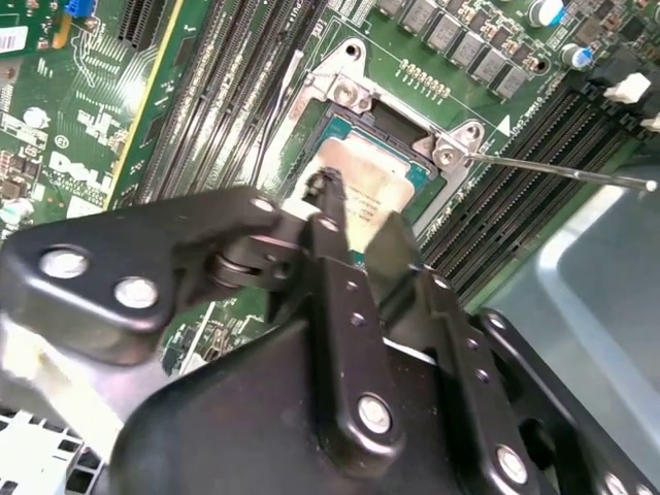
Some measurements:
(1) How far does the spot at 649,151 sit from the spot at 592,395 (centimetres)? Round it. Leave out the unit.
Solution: 10
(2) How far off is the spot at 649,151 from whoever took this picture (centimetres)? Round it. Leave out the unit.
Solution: 16
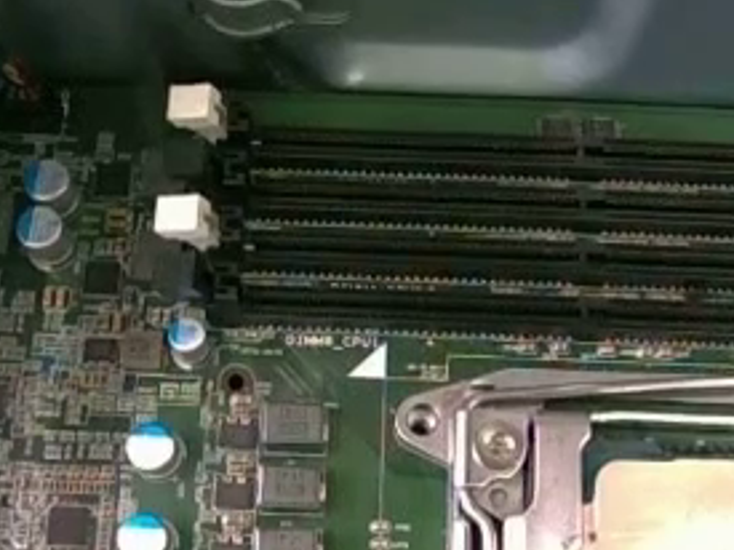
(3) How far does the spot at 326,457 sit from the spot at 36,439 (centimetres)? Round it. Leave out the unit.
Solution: 5
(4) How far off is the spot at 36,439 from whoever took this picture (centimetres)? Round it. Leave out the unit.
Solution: 18
